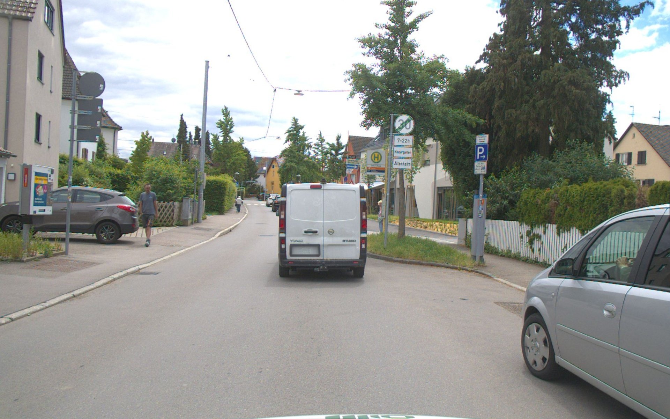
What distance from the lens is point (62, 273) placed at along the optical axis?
11.0 meters

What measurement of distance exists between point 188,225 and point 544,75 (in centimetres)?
1712

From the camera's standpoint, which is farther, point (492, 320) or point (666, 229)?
point (492, 320)

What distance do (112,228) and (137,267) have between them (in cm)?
602

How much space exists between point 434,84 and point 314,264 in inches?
348

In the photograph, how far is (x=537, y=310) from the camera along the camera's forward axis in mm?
5547

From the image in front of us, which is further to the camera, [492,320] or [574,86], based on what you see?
[574,86]

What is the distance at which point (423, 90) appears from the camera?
691 inches

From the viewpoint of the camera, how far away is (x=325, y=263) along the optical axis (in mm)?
11006

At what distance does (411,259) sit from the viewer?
15332mm

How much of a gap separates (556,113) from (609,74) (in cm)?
323

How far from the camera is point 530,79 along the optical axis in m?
20.3

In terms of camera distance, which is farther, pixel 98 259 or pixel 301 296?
pixel 98 259

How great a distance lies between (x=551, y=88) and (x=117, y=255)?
15.2 m

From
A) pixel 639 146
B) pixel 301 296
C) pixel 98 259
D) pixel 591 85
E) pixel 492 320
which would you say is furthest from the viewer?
pixel 639 146

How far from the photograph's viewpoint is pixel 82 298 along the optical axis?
9109 millimetres

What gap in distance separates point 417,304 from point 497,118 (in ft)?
46.0

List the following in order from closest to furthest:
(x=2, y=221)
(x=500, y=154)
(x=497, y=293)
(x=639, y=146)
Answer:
(x=497, y=293) → (x=2, y=221) → (x=500, y=154) → (x=639, y=146)

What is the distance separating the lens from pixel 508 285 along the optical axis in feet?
38.1

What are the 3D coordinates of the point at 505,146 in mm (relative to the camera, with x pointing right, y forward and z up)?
(6494, 22244, 2236)

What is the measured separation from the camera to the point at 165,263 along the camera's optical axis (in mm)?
14173

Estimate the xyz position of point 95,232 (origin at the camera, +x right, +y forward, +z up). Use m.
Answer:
(-7.75, 17.84, -0.80)

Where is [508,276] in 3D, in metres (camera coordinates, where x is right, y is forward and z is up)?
(3.84, 12.86, -1.52)
